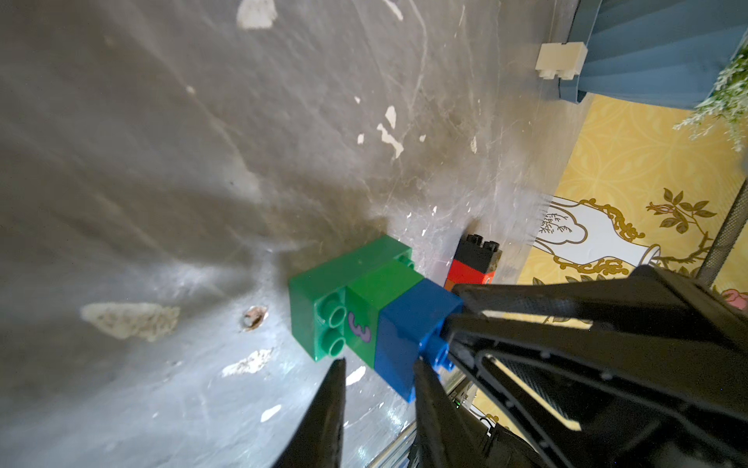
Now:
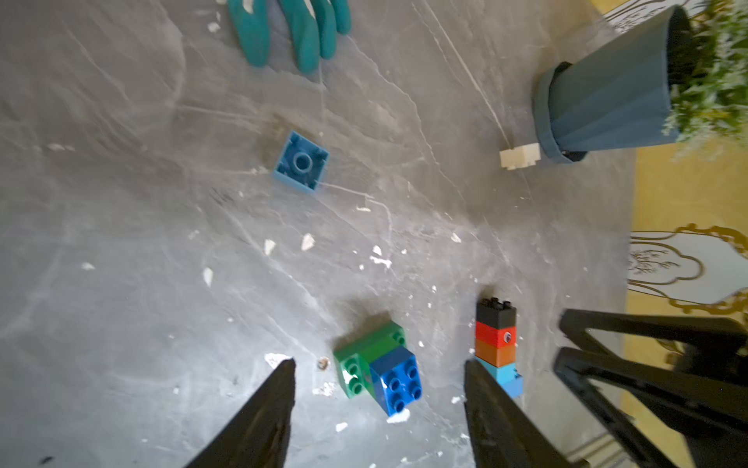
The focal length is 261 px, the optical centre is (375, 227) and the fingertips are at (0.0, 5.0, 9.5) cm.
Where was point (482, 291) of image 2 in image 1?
[468, 224]
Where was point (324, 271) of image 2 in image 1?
[288, 115]
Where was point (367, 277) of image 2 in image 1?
[364, 164]
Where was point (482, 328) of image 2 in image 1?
[459, 270]
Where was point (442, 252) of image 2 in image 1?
[457, 159]
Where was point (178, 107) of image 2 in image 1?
out of view
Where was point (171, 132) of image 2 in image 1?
out of view
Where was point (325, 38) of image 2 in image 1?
out of view
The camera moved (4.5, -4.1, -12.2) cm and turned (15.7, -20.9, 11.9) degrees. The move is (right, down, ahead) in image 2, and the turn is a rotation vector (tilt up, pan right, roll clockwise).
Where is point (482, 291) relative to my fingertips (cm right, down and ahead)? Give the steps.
Match in image 1: (468, 224)
Lens distortion: small
Without the rotation = (468, 224) rotated by (-15.7, 20.9, -11.9) degrees = (608, 269)
Disparity in x = 608 − 482 = 126 px
Pixels from centre = 608 − 375 = 233 px
Depth = (focal length × move right − pixels from centre × move ahead) / disparity = (261 × 4.5 − 233 × (-12.2)) / 126 = (1174.5 − (-2842.6)) / 126 = 4017.1 / 126 = 31.9 cm
Right of the camera ≈ 13.0 cm
Down from the camera ≈ 7.3 cm
From the fingertips = (right, down, depth) − fingertips = (13.0, 7.3, 31.9) − (0.0, 5.0, 9.5) = (13.0, 2.3, 22.4) cm
Between the fingers? no
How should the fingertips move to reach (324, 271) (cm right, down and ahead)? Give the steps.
Match in image 1: (288, 115)
Lens distortion: small, but non-square pixels can throw off triangulation
Depth by eye ≈ 22.1 cm
Right of the camera ≈ -4.3 cm
Down from the camera ≈ 3.5 cm
From the fingertips = (right, down, depth) − fingertips = (-4.3, 3.5, 22.1) − (0.0, 5.0, 9.5) = (-4.3, -1.5, 12.6) cm
Between the fingers? no
